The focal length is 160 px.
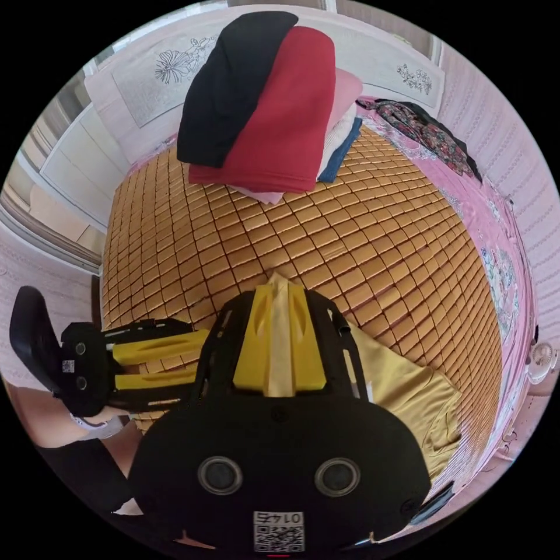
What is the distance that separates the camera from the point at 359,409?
43 millimetres

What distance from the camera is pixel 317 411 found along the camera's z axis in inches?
1.74

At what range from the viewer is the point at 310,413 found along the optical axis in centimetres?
4.4

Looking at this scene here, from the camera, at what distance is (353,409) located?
4.4 cm

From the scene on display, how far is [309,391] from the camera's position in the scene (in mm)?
57

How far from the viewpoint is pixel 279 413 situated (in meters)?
0.05

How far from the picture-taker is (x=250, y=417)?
0.139 feet

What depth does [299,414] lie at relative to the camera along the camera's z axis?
44 mm
